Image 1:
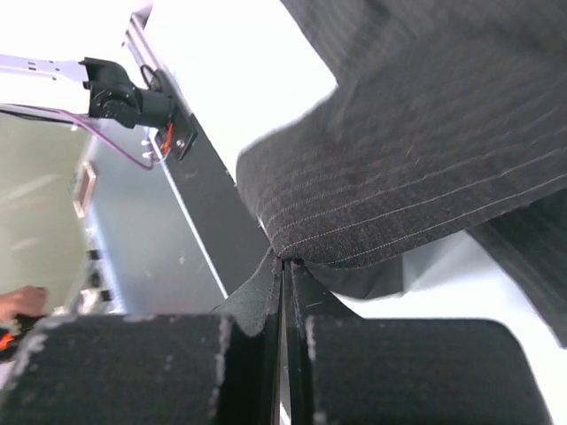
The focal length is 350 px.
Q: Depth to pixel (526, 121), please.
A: 210 mm
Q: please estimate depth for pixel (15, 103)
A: 471 mm
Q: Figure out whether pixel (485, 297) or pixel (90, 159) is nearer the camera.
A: pixel (485, 297)
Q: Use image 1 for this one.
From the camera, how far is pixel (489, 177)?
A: 189 mm
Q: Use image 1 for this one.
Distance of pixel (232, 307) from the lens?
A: 86 mm
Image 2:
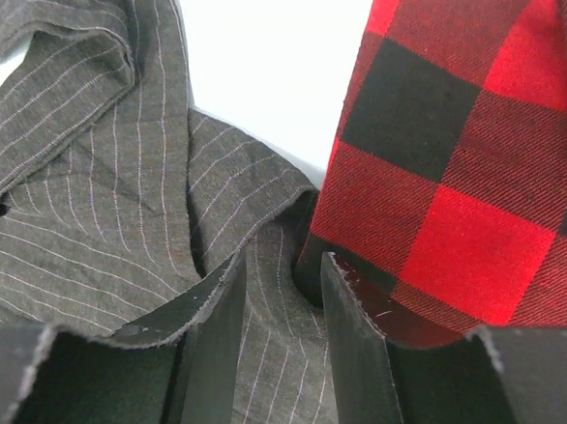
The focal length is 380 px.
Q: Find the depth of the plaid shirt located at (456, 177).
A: 138 mm
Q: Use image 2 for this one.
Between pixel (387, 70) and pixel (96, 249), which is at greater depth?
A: pixel (96, 249)
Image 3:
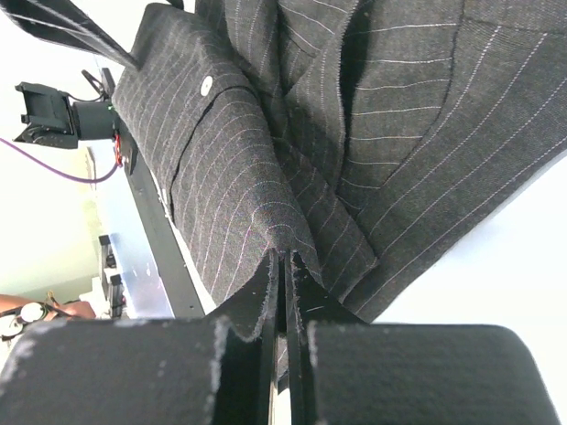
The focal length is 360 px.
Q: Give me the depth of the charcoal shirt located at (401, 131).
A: 153 mm
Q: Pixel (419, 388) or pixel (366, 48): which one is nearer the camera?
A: pixel (419, 388)
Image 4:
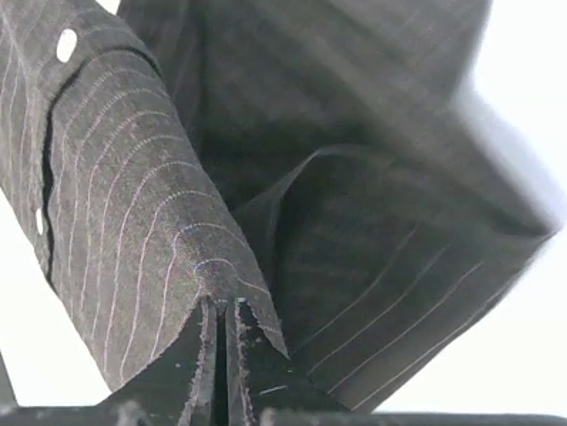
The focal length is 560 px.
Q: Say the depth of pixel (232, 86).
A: 294 mm
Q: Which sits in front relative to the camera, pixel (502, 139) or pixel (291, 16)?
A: pixel (502, 139)
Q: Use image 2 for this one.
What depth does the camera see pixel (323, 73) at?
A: 182 mm
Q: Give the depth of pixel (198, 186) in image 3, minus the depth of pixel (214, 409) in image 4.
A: 130 mm
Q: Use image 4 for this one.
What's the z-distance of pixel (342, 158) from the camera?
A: 253 mm
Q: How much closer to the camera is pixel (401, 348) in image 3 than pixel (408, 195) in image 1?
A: 153 mm
